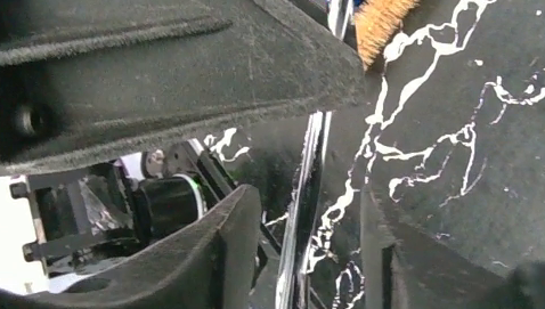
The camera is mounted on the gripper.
Is pixel x=14, y=218 further away from the camera than pixel x=246, y=67? (Y/N)
Answer:
Y.
How do pixel x=224, y=181 and pixel x=374, y=282 compare, which is closer to the camera?
Answer:
Pixel x=374, y=282.
What's the straight distance from pixel x=86, y=98 over to pixel x=224, y=181? (in inches) A rough figure will do.
Answer:
~14 inches.
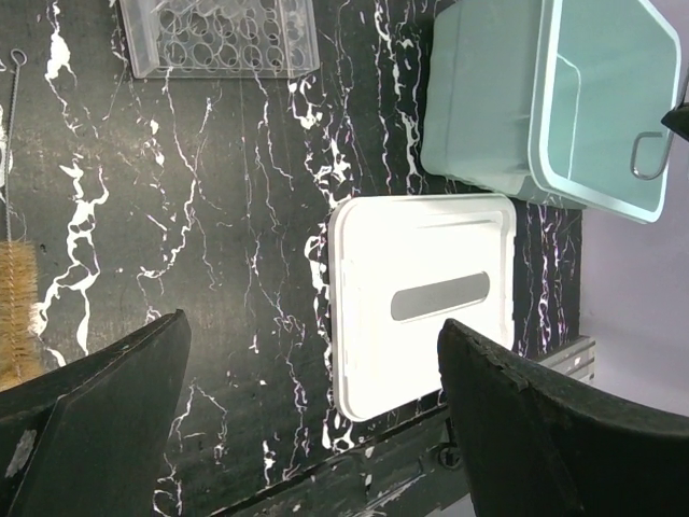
Is pixel x=585, y=120 further away from the camera than pixel x=683, y=119? (Y/N)
Answer:
Y.
How do pixel x=265, y=224 and pixel x=75, y=341 compare, which is closer to the camera?
Answer:
Pixel x=75, y=341.
What's the straight distance from pixel x=585, y=120 over to pixel x=158, y=452? (in inches) A rough figure will do.
Answer:
~26 inches.
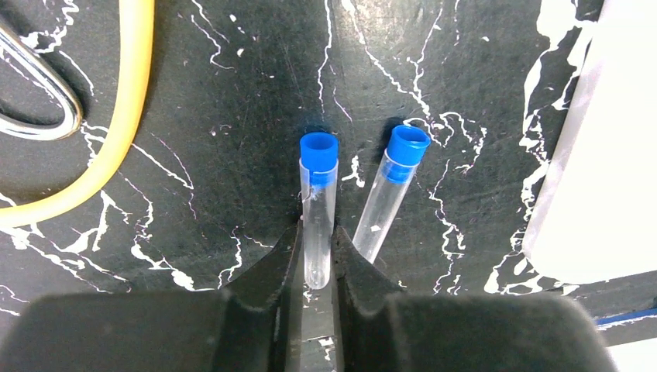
Is pixel x=207, y=155 further away from the camera than pixel x=277, y=39? (Y/N)
Answer:
Y.
How do pixel x=461, y=123 and pixel x=618, y=235 compare, which is closer to the camera?
Answer:
Pixel x=461, y=123.
What's the straight distance from pixel x=277, y=39 over to pixel x=56, y=221? (in inches) A rough figure will do.
Answer:
~4 inches.
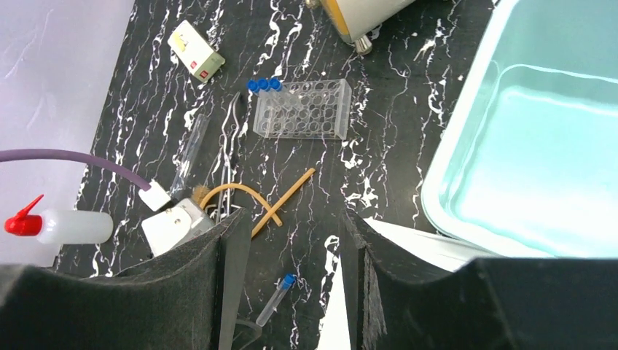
Is pixel x=337, y=24 further away from the camera than pixel x=14, y=138? (Y/N)
Answer:
N.
How do pixel x=441, y=116 and pixel x=555, y=321 compare, which is closer to the camera?
Answer:
Pixel x=555, y=321.
What's the straight distance from pixel x=345, y=124 over to pixel x=337, y=24? (in inches) A rough figure will do.
Answer:
~5 inches.
